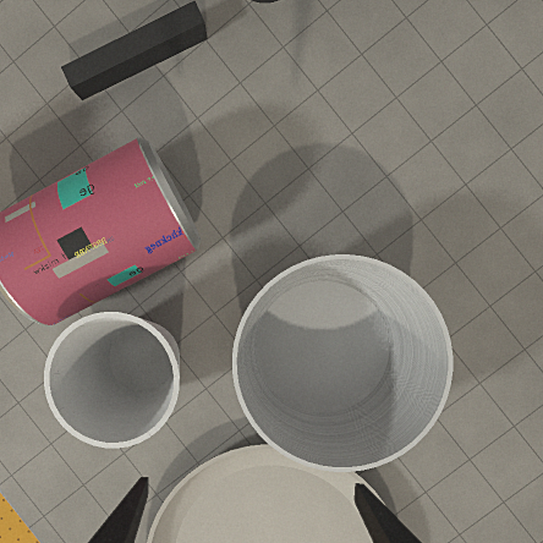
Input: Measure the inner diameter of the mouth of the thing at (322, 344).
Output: 11 centimetres
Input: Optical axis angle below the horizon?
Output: 87°
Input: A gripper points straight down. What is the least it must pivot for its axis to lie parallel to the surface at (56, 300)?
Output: 39°
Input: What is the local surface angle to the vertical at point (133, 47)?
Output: 89°
